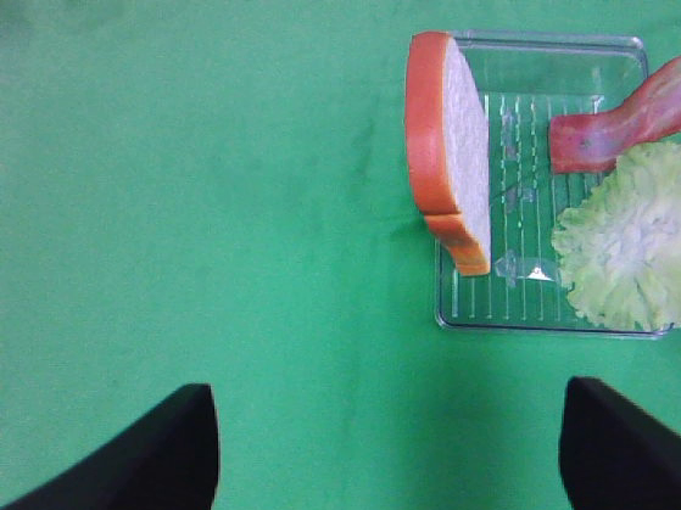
**Relative to where the hand is now, is the bread slice at 445,115 left or right?**
Right.

**What's the approach-axis offset to the tray at 531,76 from the fingertips?**
333mm.

**how much do we translate the arm in the plane normal to the approach direction to target the tray at 531,76**
Right by 104mm, then up by 47mm.

**Tell me how much farther the gripper must advance to line up with the bread slice at 445,115.**
191mm.

**In the robot's wrist image, does the tool tip move up or down to aim at the bread slice at 445,115?**
Up.

